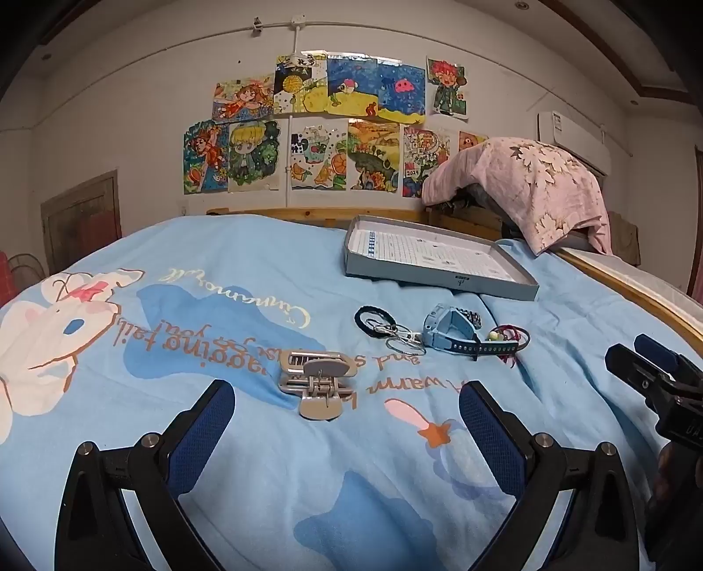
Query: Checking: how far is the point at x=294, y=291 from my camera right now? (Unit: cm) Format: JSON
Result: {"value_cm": 35.1}
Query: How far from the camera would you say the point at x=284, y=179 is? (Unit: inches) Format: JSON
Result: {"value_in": 45.6}
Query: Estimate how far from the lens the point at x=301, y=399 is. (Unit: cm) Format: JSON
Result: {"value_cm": 19.6}
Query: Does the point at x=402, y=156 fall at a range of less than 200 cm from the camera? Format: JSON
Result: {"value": true}
